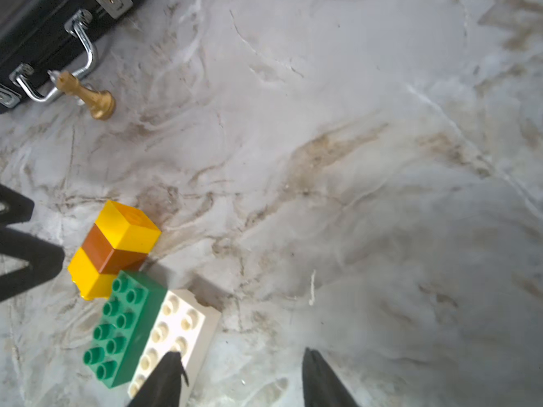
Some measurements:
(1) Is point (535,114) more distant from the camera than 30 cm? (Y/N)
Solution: N
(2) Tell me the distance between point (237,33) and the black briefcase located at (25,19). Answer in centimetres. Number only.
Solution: 23.3
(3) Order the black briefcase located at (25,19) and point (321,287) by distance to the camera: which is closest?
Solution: point (321,287)
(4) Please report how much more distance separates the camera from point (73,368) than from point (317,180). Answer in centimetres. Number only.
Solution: 3.4
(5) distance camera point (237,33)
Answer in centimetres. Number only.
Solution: 22.4
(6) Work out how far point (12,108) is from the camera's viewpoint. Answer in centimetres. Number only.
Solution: 35.1
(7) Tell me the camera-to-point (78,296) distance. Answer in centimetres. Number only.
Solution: 22.1
